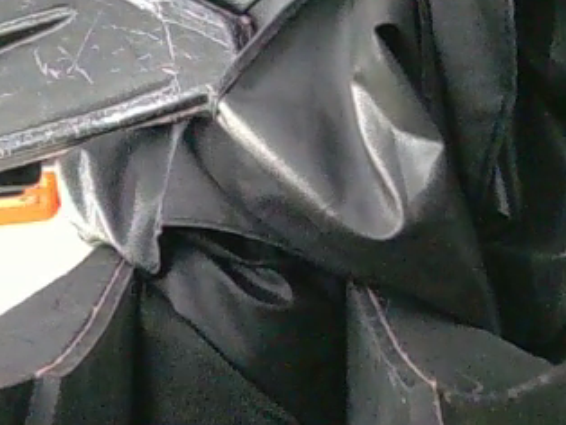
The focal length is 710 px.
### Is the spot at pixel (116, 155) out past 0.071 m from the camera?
Yes.

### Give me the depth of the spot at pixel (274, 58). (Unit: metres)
~0.105 m.

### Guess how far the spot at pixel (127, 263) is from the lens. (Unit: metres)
~0.114 m.

